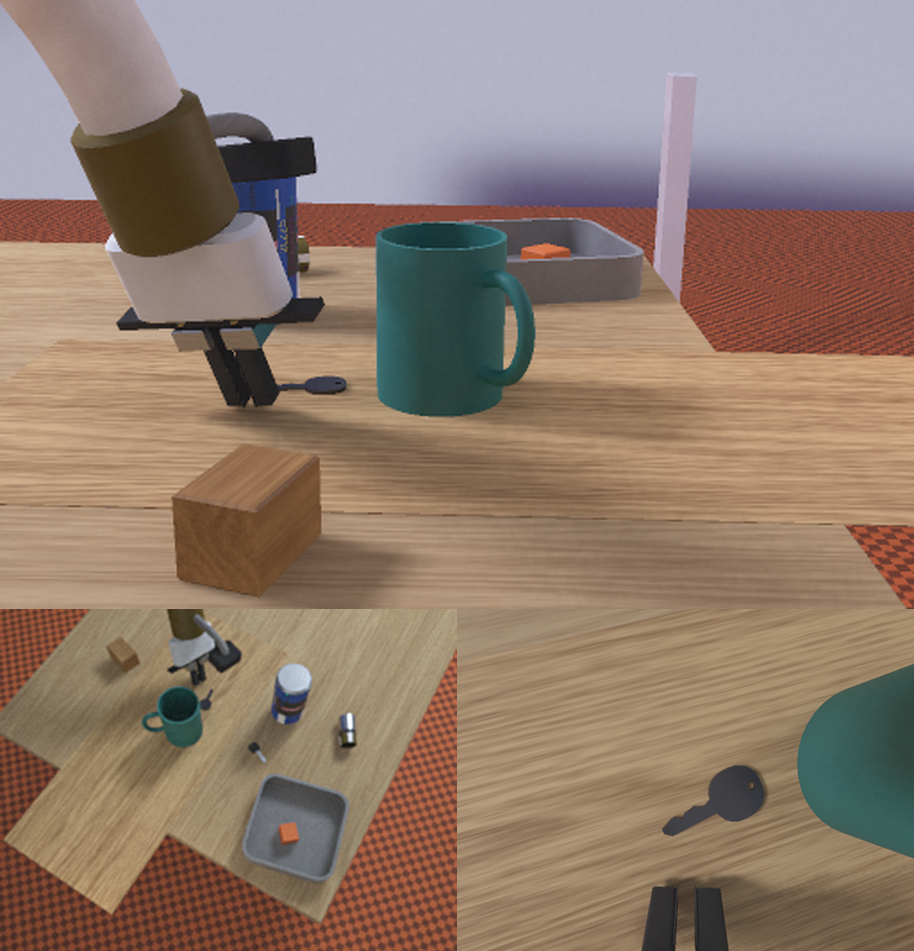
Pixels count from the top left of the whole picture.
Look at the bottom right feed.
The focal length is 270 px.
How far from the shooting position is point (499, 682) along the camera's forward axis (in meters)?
0.112

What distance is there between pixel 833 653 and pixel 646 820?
0.402 feet

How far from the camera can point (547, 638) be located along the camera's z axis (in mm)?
114

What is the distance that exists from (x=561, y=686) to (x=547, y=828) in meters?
0.062

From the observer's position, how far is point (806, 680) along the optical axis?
0.131 m

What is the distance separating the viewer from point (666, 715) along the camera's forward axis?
123 mm

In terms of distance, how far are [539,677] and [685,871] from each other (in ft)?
0.357

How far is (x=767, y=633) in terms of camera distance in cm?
12.7

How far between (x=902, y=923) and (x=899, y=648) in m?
0.147

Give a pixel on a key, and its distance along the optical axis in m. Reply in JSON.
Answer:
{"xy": [724, 799], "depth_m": 0.126}

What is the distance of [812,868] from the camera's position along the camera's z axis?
138 mm

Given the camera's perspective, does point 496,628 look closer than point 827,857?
Yes

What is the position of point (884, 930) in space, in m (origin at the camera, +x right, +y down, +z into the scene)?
(0.109, 0.083, 0.146)

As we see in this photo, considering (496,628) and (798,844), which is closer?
(496,628)

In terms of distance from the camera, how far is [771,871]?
0.135 metres

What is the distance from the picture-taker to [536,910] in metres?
0.120

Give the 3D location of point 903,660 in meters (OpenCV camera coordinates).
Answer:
(0.112, -0.062, 0.138)
